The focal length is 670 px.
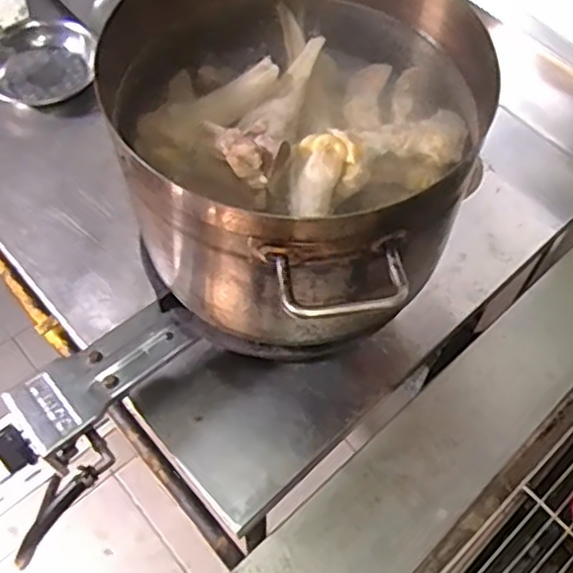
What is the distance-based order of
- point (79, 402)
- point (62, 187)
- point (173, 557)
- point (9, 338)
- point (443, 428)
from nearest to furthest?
point (79, 402), point (443, 428), point (62, 187), point (173, 557), point (9, 338)

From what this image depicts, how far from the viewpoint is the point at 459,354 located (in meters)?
0.916

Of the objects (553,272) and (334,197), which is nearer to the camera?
(334,197)

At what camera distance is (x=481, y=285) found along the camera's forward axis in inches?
34.43

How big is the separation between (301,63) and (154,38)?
0.447 feet

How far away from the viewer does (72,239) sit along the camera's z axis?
0.889m

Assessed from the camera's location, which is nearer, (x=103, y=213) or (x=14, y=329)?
(x=103, y=213)

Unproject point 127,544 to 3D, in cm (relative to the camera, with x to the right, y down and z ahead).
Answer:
(-30.9, 50.3, 137.0)

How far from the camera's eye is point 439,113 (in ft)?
2.060

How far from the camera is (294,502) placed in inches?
31.98

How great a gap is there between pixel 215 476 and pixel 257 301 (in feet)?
0.866

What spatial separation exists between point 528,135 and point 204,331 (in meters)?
0.611

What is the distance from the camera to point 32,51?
3.463ft

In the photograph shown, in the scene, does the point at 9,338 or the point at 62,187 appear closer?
the point at 62,187

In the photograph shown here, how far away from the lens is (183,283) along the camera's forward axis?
2.220 feet

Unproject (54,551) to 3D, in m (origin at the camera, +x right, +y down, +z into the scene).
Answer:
(-0.445, 0.510, 1.365)

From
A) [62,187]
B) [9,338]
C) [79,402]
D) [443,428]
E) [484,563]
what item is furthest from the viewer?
[9,338]

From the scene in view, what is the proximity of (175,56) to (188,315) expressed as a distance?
25.3cm

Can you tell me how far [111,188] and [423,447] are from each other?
0.542m

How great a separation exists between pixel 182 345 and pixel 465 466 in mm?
394

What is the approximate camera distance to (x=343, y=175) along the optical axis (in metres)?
0.556

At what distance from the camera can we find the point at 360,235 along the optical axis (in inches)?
19.09

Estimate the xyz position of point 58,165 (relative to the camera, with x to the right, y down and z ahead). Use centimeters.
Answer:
(-32.2, -17.2, 97.6)
